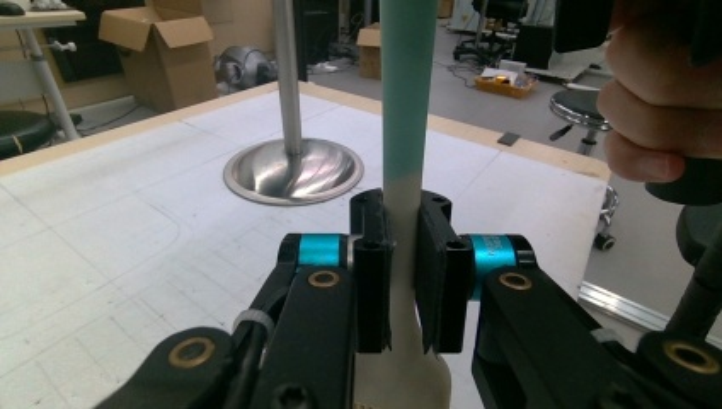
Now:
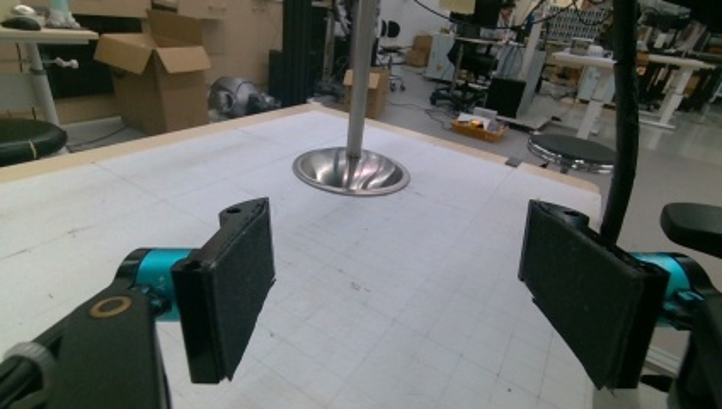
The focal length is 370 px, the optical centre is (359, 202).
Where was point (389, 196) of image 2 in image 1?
[327, 203]
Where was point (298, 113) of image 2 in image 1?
[260, 95]
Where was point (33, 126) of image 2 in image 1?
[20, 119]
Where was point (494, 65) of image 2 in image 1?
[523, 11]
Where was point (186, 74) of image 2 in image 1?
[189, 47]
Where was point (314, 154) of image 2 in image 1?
[256, 150]
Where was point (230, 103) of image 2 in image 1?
[239, 74]
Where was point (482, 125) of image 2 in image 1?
[508, 80]
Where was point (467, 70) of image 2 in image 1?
[494, 18]
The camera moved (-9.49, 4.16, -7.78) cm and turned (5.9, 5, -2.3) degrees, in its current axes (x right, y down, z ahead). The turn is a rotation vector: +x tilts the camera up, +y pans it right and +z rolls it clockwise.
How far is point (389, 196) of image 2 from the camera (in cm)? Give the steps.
Same point in image 1: (327, 203)
Lens distortion: small
With the camera's turn undone = (327, 203) rotated by (-5.9, -5, 2.3) degrees = (293, 240)
Shift in x = 293 - 389 = -96 px
Pixels from centre = 293 - 359 = -66 px
Depth = (focal length * move right - pixels from centre * move ahead) / shift = (370 * (-9.49) - (-66) * (-7.78)) / (-96) = (-3511.3 - 513.48) / (-96) = -4024.78 / (-96) = 41.9 cm
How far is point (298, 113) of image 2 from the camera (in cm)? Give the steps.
Same point in image 1: (260, 95)
Lens distortion: small
With the camera's turn undone = (260, 95) rotated by (-5.9, -5, 2.3) degrees = (231, 128)
Shift in x = 231 - 298 = -67 px
Pixels from centre = 231 - 359 = -128 px
Depth = (focal length * move right - pixels from centre * move ahead) / shift = (370 * (-9.49) - (-128) * (-7.78)) / (-67) = (-3511.3 - 995.84) / (-67) = -4507.14 / (-67) = 67.3 cm
